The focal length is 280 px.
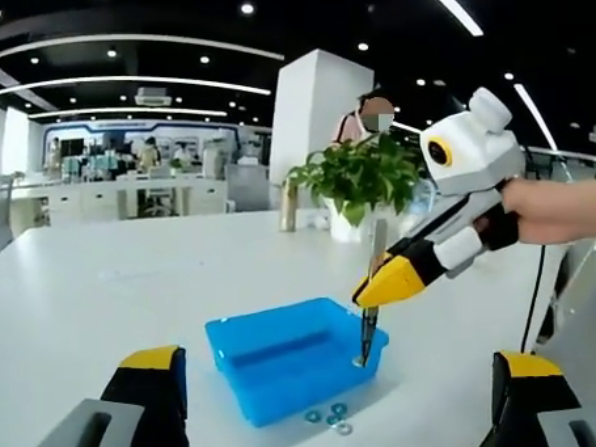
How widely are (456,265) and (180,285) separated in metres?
0.468

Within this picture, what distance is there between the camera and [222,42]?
9.369ft

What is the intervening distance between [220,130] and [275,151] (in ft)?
7.572

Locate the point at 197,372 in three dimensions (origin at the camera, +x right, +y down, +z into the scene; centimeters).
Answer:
(-12.1, 16.7, 26.8)

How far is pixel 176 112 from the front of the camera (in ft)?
16.442

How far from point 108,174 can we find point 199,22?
10.182 feet

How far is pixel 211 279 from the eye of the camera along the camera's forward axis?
51.7cm

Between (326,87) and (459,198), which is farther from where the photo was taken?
(326,87)

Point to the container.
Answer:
(249, 387)

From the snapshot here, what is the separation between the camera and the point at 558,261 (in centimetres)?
61.1

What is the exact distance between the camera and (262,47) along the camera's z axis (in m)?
2.976

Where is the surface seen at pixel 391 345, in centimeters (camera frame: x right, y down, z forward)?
(11.9, 16.5, 32.9)

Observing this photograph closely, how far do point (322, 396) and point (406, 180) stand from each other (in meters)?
0.649

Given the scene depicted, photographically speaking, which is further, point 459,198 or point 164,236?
point 164,236

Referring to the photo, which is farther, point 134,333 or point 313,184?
point 313,184

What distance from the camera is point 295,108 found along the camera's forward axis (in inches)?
123.91

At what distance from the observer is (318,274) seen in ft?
1.891

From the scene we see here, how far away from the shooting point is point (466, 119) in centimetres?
17.4
